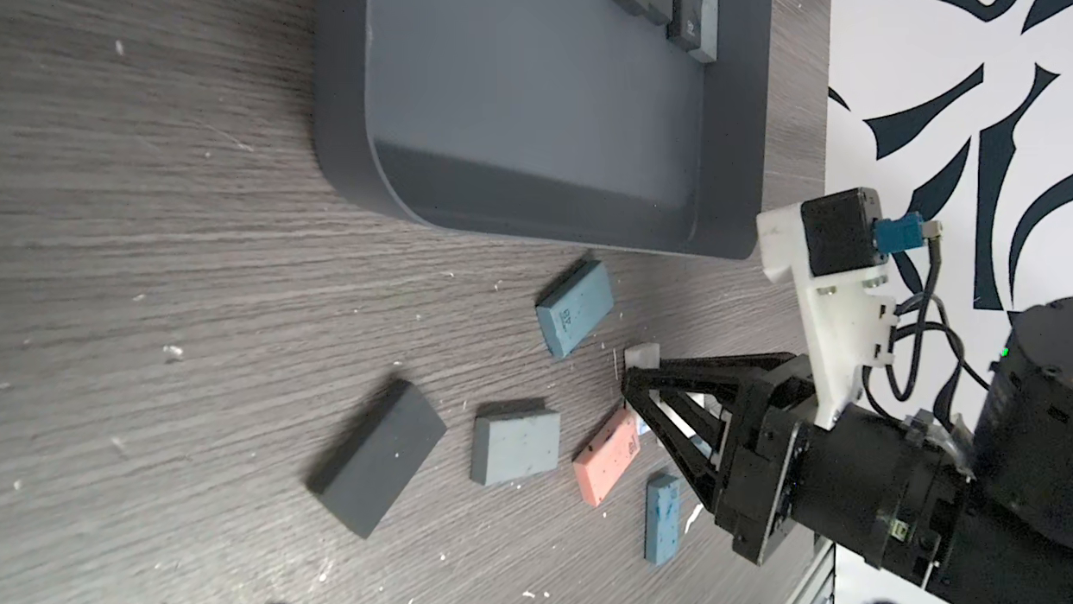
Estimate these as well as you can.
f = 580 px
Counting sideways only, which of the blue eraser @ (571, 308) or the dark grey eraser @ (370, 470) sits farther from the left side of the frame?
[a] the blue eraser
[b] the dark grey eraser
a
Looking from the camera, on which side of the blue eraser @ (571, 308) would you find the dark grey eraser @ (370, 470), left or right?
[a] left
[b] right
a
